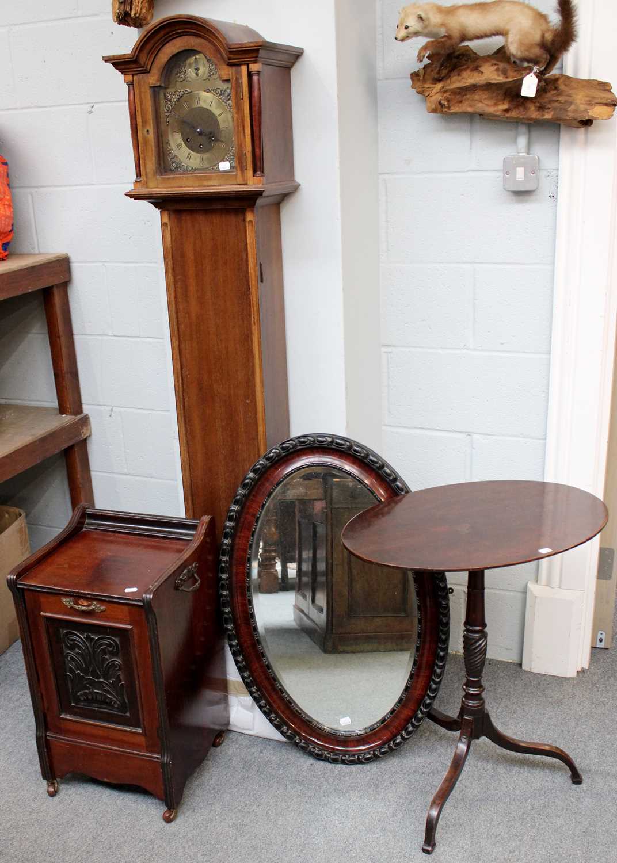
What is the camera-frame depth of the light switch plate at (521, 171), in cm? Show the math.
Opposite edges: (521, 154), (521, 193)
True size across the line of sight ≈ 9.2 cm
Size in pixels = 193 - 154 = 39 px
Focal length ≈ 860 px
Depth = focal length × true size / size in pixels = 860 × 9.2 / 39 = 202.9 cm
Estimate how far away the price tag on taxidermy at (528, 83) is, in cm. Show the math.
Opposite edges: (533, 68), (528, 98)
True size across the line of sight ≈ 6.4 cm
Size in pixels = √((533 - 528)² + (98 - 68)²) = 30 px
Depth = focal length × true size / size in pixels = 860 × 6.4 / 30 = 183.5 cm
